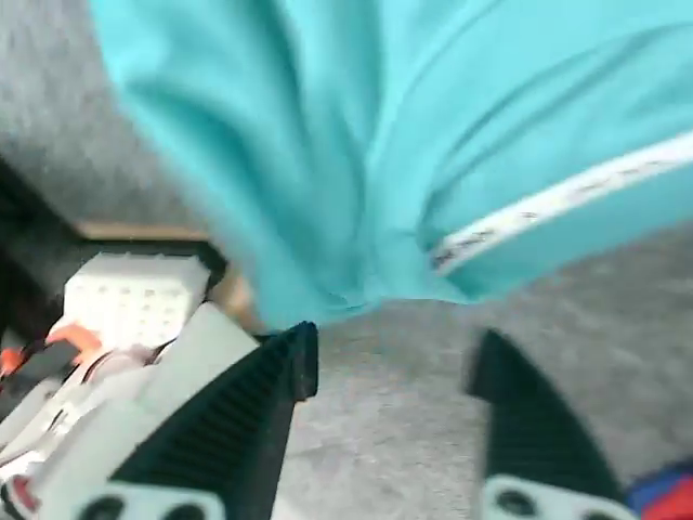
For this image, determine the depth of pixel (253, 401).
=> The depth is 10.0 cm.
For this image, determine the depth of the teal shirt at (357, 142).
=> The depth is 15.3 cm.
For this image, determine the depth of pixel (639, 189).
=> The depth is 14.3 cm.
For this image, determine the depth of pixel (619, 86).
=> The depth is 12.8 cm.
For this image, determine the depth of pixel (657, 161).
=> The depth is 13.7 cm.
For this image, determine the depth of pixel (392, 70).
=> The depth is 13.8 cm.
